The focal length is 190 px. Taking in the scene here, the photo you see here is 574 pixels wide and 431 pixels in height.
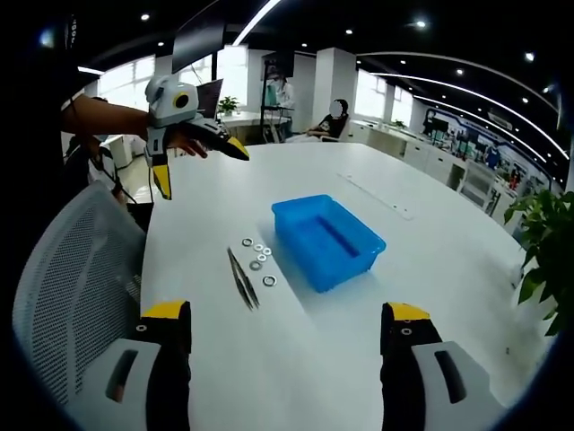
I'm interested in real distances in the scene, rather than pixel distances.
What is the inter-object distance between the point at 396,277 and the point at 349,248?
3.97 inches

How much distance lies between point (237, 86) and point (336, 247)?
4463mm

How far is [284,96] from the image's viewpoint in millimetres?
1827

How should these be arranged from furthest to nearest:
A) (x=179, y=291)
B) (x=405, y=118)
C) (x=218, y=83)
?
1. (x=405, y=118)
2. (x=218, y=83)
3. (x=179, y=291)

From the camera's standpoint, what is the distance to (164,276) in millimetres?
241

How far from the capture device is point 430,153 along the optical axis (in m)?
1.831

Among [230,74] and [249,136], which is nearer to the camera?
[249,136]

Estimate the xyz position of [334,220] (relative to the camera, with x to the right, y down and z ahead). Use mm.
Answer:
(87, 2, 358)

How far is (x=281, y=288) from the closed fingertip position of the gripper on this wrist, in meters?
0.131

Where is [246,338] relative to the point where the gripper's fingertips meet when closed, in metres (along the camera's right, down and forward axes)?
(-0.053, 0.077, 0.059)

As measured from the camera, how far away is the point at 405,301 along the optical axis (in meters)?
0.230

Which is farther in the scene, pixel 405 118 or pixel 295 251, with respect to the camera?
pixel 405 118

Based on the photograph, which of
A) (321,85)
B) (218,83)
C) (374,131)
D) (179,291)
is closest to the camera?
(179,291)

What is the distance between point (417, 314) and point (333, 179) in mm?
537

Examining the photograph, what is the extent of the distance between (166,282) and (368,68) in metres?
6.042

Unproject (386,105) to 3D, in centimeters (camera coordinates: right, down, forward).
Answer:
(296.5, -347.1, 446.0)

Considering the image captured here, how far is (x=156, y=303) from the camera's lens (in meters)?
0.200

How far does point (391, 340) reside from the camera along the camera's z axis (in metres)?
0.070

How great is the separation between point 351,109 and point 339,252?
4750mm

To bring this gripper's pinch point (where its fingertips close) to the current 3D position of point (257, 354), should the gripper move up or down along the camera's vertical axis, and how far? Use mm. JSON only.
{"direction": "down", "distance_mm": 88}

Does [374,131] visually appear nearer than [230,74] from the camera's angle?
Yes

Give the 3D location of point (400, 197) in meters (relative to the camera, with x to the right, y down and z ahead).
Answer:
(0.352, -0.071, 0.522)

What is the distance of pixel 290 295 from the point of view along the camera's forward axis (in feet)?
0.792

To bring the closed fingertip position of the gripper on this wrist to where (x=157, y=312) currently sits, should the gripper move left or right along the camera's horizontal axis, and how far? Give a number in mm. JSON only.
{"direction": "left", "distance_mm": 81}

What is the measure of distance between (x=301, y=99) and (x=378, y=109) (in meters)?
2.381

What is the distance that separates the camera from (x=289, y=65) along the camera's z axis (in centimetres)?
144.2

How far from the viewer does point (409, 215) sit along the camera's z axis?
0.435 meters
